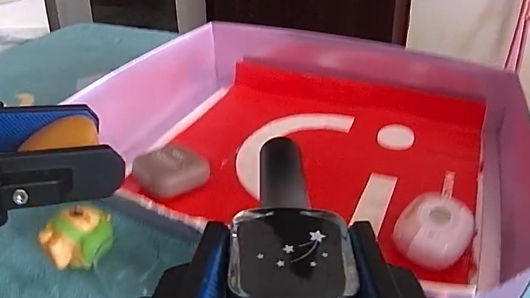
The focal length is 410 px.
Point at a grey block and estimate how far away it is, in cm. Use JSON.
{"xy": [171, 167], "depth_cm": 27.3}
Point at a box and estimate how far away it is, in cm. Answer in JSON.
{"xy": [525, 174], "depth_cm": 22.1}
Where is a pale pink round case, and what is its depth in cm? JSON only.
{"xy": [434, 225], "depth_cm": 21.9}
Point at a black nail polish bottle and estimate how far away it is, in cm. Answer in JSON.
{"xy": [291, 253], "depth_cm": 10.2}
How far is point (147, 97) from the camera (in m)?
0.346
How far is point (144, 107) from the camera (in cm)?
34.4
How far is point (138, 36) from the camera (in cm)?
59.0
